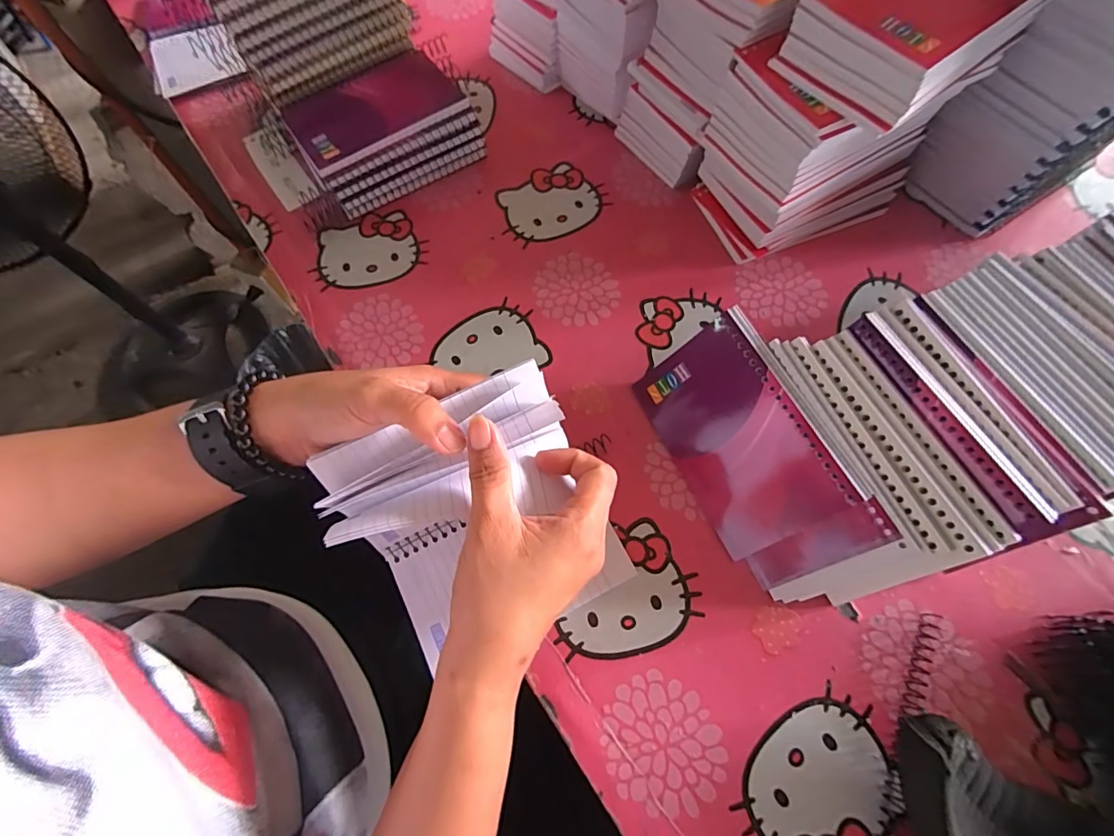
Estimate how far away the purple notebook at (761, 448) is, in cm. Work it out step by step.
Edges: (683, 344), (802, 531)
Actual span ~ 13.4 cm
Span in the image = sqrt((802 - 683)**2 + (531 - 344)**2) = 222 px
Focal length ~ 490 px
Depth = focal length * actual span / span in the image = 490 * 13.4 / 222 = 29.6 cm
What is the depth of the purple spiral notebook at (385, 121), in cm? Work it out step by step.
Edges: (302, 154), (453, 79)
Actual span ~ 13.6 cm
Span in the image = sqrt((453 - 302)**2 + (154 - 79)**2) = 169 px
Depth = focal length * actual span / span in the image = 490 * 13.6 / 169 = 39.4 cm
